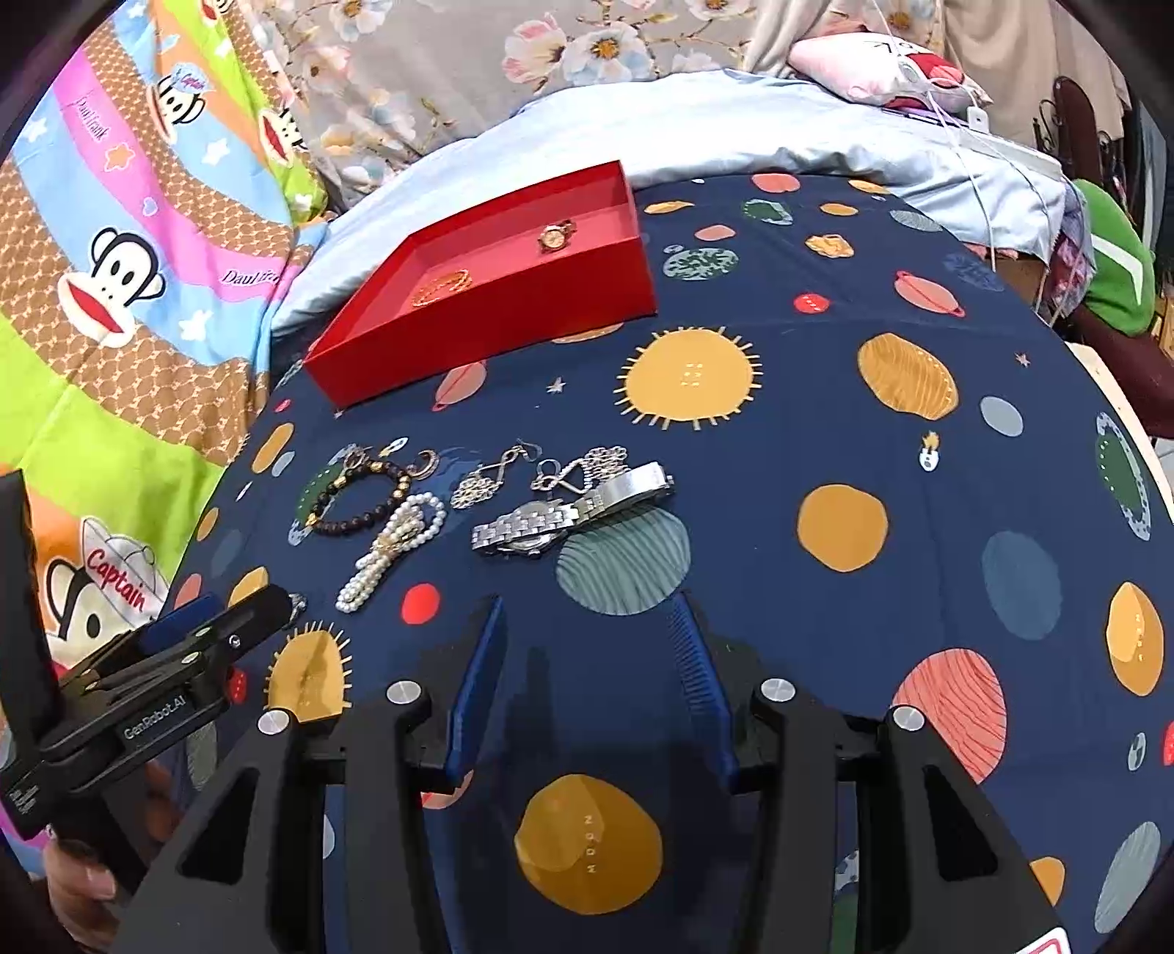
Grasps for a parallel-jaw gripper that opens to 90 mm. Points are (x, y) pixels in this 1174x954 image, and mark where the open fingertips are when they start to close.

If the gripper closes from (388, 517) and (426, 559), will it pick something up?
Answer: Yes

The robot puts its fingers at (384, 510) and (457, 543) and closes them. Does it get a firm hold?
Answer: Yes

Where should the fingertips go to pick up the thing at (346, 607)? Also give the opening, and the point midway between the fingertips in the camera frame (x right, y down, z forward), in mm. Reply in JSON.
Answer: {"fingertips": [[369, 548], [391, 579]], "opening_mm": 27, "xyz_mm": [-97, 32, 193]}

